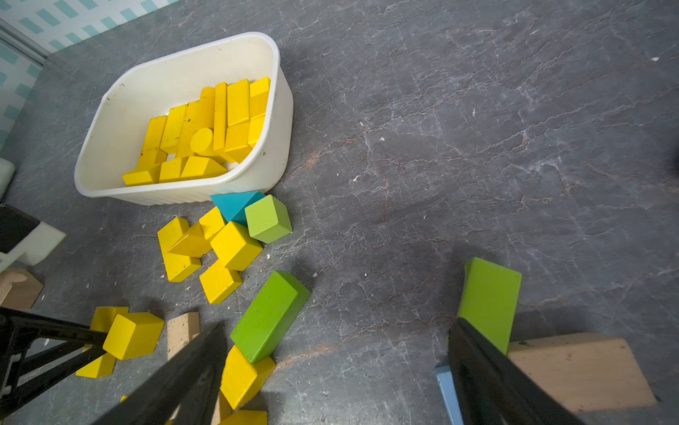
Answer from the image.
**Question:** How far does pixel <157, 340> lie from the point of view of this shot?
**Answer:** 24.3 cm.

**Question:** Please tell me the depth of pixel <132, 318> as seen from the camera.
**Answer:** 23.0 cm.

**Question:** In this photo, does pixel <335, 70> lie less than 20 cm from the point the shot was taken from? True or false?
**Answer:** False.

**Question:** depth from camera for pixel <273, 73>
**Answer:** 22.1 cm.

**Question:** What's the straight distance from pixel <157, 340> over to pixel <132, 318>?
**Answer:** 3.4 cm.

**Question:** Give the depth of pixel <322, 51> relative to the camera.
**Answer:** 31.1 cm.

